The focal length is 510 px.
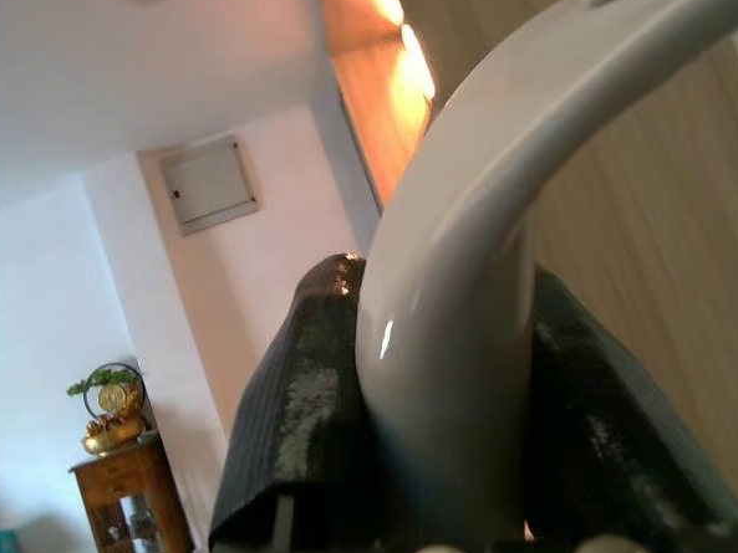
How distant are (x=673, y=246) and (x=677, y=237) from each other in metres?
0.01

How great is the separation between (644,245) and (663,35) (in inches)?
30.15

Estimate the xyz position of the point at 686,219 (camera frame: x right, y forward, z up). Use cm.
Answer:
(47.4, 74.7, 8.6)

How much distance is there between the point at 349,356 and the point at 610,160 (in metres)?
0.80

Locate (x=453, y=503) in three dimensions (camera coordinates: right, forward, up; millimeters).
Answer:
(11, 63, -28)

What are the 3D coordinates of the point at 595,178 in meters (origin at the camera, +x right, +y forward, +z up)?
(0.339, 0.747, 0.147)

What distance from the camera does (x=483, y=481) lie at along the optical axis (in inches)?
2.44

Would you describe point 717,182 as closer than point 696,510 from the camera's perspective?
No

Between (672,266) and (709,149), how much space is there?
0.621ft

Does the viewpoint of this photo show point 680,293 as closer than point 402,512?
No

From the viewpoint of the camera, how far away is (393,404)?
61 mm

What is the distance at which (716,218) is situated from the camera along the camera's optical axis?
747 mm

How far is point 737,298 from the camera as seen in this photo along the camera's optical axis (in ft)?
2.42

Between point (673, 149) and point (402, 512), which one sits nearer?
point (402, 512)

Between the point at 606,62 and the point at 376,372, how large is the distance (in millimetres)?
56

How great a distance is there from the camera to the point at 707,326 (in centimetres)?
73.6

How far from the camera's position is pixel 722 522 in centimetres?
7.7

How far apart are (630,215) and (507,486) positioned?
78.6cm

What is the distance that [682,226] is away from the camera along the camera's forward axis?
74.6 centimetres

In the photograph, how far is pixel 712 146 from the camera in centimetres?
75.4

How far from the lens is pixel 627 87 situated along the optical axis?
0.250ft
